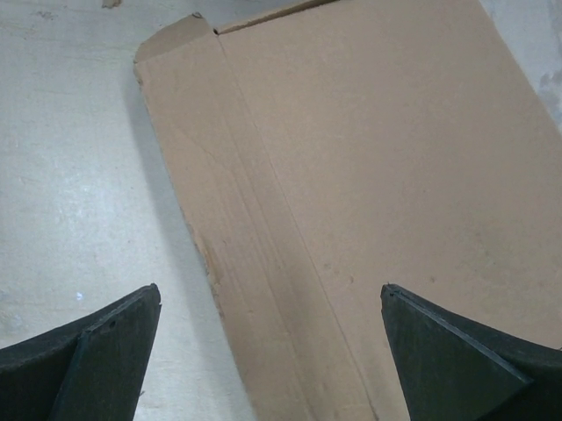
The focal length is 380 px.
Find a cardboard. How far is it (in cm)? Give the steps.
Pixel: (373, 167)
Opposite edges: (200, 252), (554, 126)
Size in the image = √((554 - 200)² + (252 - 126)²) = 376 px
Physical size ≈ 23.5 cm
Distance = focal length × physical size / size in the image = 380 × 23.5 / 376 = 23.8 cm
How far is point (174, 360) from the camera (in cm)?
25.4
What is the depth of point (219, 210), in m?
0.221
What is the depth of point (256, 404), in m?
0.197
